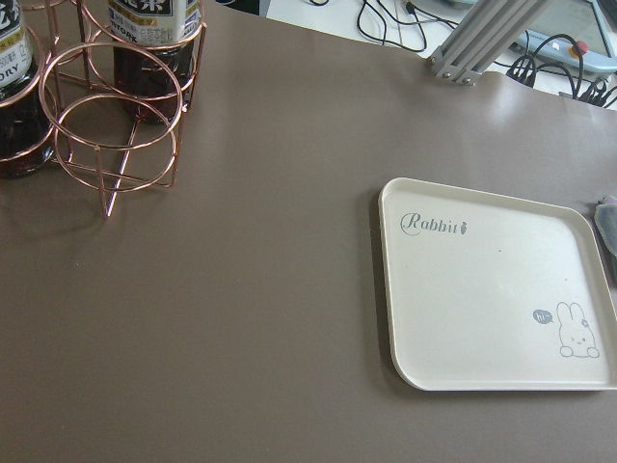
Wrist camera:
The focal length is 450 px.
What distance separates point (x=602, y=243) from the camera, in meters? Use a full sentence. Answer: From the viewpoint of this photo, point (x=602, y=243) is 0.586 meters away.
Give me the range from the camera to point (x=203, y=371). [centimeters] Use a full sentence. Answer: In camera coordinates, point (x=203, y=371) has a depth of 35.8 centimeters.
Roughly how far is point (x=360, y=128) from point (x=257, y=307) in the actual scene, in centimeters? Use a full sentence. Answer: From point (x=360, y=128) to point (x=257, y=307) it is 24.1 centimeters.
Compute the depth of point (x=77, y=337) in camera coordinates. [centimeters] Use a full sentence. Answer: Measured from the camera, point (x=77, y=337) is 33.5 centimeters away.
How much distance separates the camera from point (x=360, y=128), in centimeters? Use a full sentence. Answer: The range from the camera to point (x=360, y=128) is 51.0 centimeters.
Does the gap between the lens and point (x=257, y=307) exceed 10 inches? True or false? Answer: true
